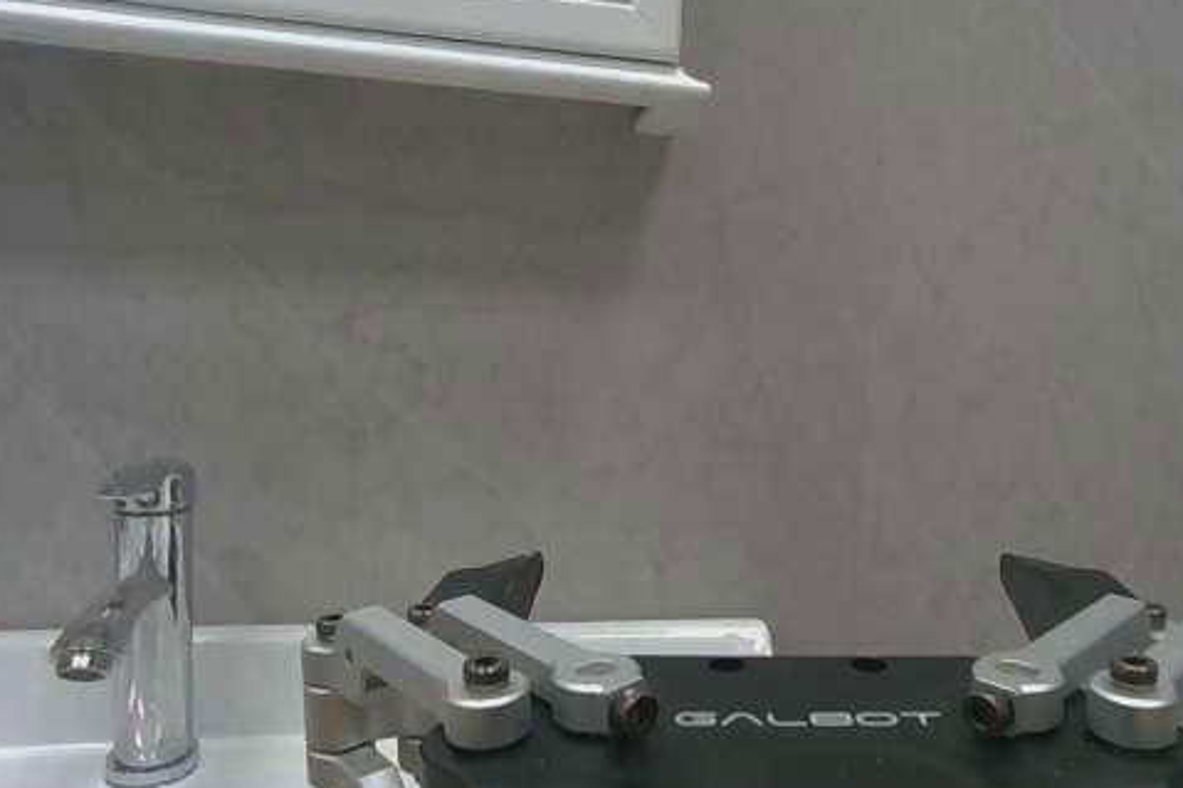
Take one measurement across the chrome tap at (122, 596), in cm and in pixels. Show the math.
True size ≈ 19.0 cm
Opposite edges: (121, 470), (124, 787)
Apparent size = √((124 - 121)² + (787 - 470)²) = 317 px
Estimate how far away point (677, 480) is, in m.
0.73
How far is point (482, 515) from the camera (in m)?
0.70
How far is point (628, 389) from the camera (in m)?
0.72
